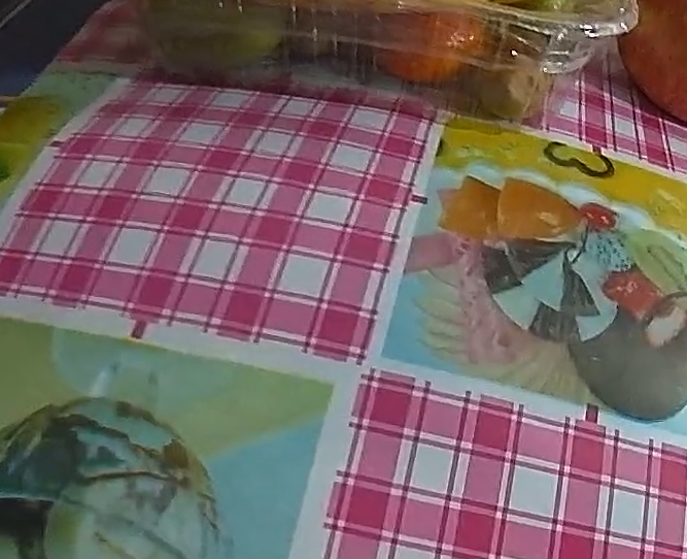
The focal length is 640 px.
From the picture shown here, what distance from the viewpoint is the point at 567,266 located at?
7.27 inches

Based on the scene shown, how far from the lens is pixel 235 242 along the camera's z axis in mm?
182

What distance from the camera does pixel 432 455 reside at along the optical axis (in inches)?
5.79

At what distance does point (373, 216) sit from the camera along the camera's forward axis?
191 millimetres

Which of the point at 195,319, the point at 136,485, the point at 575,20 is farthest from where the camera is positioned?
the point at 575,20

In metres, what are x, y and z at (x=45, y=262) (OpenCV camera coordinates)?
(-0.090, -0.010, 0.179)

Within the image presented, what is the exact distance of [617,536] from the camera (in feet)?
0.45

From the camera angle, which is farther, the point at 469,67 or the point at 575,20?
the point at 469,67

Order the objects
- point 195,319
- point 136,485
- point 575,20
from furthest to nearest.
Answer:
point 575,20 → point 195,319 → point 136,485

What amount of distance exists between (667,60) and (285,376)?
202 millimetres

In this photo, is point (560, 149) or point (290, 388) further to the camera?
point (560, 149)

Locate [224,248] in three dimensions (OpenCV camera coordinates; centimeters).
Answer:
(-3.4, -1.0, 18.1)

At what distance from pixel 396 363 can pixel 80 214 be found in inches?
4.35

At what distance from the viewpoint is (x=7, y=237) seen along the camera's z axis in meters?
0.18

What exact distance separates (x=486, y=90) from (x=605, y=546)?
0.527ft

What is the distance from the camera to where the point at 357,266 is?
0.18 meters

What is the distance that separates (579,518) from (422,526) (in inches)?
1.57

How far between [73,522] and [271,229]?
0.318 ft

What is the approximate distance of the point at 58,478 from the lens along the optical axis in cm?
14.0

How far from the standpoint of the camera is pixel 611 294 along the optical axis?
0.18 metres

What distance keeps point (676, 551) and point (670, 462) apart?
2.5 centimetres

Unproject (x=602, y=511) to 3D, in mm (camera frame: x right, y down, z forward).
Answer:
(65, 55, 140)

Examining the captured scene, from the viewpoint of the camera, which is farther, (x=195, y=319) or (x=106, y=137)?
(x=106, y=137)
